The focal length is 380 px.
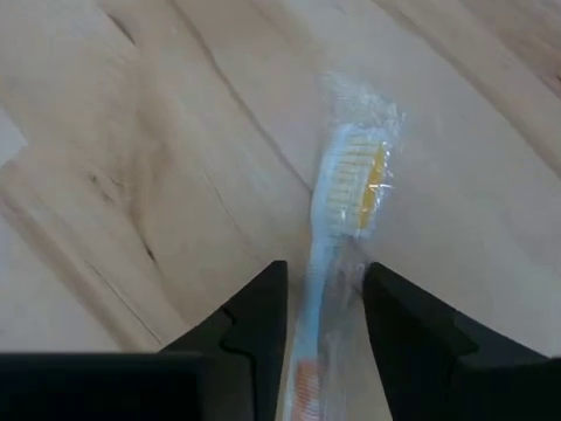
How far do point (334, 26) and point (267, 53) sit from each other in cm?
2.4

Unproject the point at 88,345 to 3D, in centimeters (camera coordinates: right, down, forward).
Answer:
(-5.8, 4.1, 11.5)

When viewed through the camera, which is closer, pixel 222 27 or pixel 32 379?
pixel 32 379

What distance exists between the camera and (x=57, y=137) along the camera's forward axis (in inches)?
4.82

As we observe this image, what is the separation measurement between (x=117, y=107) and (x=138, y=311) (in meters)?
0.065

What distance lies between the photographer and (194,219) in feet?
0.390

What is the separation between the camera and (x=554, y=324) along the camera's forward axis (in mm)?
113

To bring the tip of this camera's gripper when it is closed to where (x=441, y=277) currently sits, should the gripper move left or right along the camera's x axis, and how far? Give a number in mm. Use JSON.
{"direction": "right", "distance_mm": 36}

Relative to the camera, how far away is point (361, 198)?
0.119 m

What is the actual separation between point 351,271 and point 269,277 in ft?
0.113

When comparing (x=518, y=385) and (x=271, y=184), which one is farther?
(x=271, y=184)

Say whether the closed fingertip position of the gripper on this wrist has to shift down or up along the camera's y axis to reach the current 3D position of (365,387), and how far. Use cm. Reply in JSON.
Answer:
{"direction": "down", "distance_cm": 3.4}

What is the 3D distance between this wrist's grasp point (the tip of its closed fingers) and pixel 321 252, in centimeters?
1.0

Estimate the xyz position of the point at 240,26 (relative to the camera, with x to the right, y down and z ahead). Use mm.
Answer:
(-13, -61, 126)

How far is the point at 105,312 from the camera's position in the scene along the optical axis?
0.116 m

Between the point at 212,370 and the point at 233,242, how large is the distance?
8.0cm

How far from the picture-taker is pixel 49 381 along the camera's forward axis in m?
0.036

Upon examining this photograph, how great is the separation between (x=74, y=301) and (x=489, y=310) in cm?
12.7

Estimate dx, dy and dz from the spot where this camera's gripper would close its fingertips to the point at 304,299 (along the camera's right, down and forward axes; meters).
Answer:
(-0.006, 0.008, 0.006)

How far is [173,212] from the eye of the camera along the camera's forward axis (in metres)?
0.119

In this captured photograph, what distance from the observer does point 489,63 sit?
12.3 centimetres

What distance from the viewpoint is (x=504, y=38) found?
0.124m

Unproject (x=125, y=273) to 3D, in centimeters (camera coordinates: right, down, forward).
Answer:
(-4.7, 1.9, 11.7)

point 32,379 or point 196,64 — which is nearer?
point 32,379
